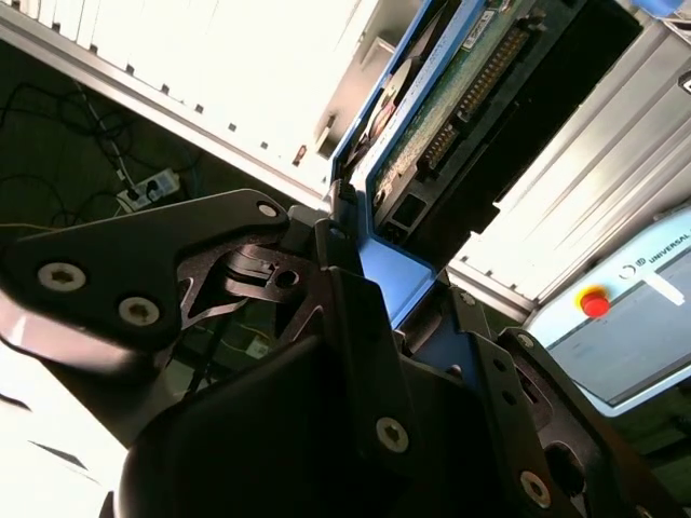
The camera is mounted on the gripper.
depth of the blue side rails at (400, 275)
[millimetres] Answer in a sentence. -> From the look of it, the blue side rails at (400, 275) are 132 millimeters from the camera.
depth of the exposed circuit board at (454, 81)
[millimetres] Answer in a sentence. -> From the look of it, the exposed circuit board at (454, 81) is 126 millimeters from the camera.
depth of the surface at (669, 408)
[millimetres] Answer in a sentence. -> From the look of it, the surface at (669, 408) is 1789 millimeters from the camera.
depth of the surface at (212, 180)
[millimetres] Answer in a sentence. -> From the look of it, the surface at (212, 180) is 1407 millimeters from the camera.
